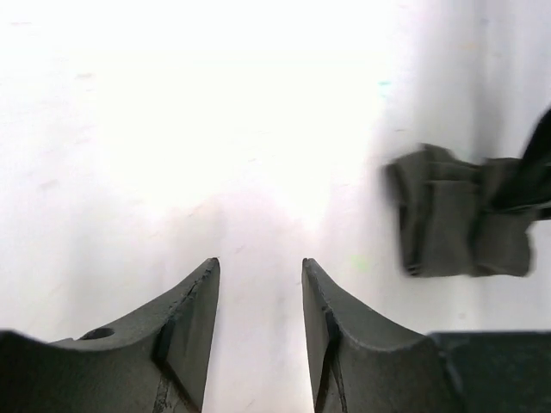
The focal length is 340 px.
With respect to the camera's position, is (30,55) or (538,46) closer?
(30,55)

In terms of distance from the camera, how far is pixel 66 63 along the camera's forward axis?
220 millimetres

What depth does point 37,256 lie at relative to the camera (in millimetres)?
210

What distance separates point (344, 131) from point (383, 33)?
9.2cm

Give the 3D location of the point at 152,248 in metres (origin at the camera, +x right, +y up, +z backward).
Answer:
(-0.087, -0.026, -0.226)

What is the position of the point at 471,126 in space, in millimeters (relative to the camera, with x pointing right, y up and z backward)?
(166, 73, -290)

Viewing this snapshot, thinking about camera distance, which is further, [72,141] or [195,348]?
[72,141]

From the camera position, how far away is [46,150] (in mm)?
215

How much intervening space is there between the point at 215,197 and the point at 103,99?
3.91 inches

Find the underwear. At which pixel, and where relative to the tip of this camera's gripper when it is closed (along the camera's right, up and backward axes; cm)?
[456, 225], offset (14.4, 1.2, -10.9)

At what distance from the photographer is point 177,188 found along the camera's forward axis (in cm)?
23.2

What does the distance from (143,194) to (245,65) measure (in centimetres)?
11.9

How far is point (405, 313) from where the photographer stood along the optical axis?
266 mm

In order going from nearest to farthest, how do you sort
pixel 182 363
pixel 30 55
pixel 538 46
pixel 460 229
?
pixel 182 363, pixel 30 55, pixel 460 229, pixel 538 46

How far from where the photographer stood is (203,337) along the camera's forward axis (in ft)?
0.362

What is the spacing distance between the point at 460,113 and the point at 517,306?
0.580 ft

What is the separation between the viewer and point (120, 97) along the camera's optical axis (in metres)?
0.226

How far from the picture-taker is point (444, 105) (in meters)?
0.285
